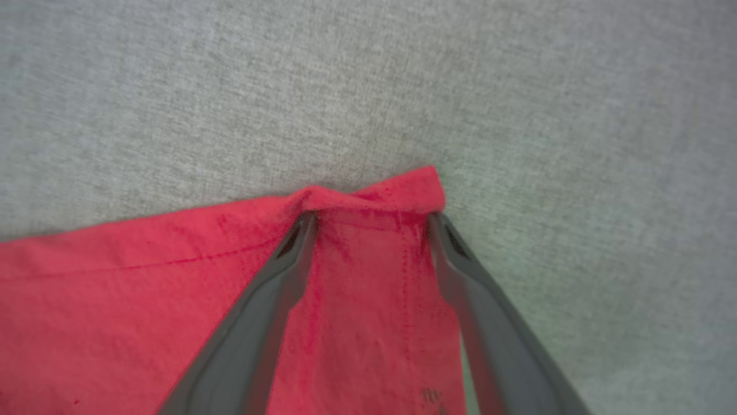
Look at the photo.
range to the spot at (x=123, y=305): 0.096 m
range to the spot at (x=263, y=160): 0.084 m
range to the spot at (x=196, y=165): 0.083 m
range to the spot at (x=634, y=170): 0.089 m
